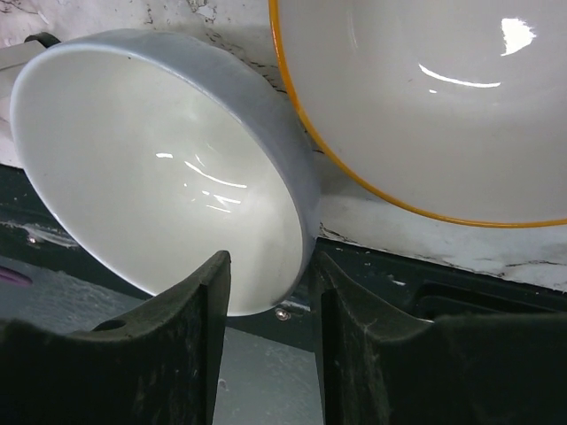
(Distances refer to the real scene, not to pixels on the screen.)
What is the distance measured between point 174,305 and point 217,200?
10.3 centimetres

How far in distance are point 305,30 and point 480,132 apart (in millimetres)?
65

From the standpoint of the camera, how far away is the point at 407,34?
109 millimetres

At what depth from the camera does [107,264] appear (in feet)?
0.534

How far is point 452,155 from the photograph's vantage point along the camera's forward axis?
0.353 ft

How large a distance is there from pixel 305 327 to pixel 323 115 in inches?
7.62

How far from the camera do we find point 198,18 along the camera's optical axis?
14.2 centimetres

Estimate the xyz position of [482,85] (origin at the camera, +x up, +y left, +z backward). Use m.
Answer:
(0.041, -0.063, -0.111)

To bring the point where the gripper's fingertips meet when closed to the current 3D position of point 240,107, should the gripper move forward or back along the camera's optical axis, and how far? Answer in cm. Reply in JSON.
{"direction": "back", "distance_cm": 5.2}

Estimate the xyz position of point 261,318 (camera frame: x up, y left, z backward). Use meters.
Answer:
(-0.081, 0.018, -0.270)

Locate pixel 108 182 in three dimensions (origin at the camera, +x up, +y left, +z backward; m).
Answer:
(0.015, 0.082, -0.161)

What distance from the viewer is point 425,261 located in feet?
0.606

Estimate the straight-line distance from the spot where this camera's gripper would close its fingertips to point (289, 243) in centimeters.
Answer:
1.2

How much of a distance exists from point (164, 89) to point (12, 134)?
0.059 meters

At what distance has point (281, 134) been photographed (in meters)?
0.109

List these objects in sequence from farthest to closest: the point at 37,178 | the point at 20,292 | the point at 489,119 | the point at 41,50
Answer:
1. the point at 20,292
2. the point at 41,50
3. the point at 37,178
4. the point at 489,119

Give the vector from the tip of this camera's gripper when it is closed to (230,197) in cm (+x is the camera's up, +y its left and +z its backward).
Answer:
(2.7, 2.2, -3.6)

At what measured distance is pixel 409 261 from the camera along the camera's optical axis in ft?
0.618

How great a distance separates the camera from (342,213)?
7.18 inches

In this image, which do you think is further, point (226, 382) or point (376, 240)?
point (226, 382)

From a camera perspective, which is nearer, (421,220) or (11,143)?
(421,220)

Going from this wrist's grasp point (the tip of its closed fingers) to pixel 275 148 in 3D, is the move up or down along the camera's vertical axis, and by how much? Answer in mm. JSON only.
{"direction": "up", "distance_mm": 38}

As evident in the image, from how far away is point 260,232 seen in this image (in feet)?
0.569

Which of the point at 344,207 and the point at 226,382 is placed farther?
the point at 226,382

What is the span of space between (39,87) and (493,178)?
0.472ft

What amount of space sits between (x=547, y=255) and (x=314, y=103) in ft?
0.451

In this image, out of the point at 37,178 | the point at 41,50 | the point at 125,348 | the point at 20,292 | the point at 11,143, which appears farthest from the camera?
the point at 20,292
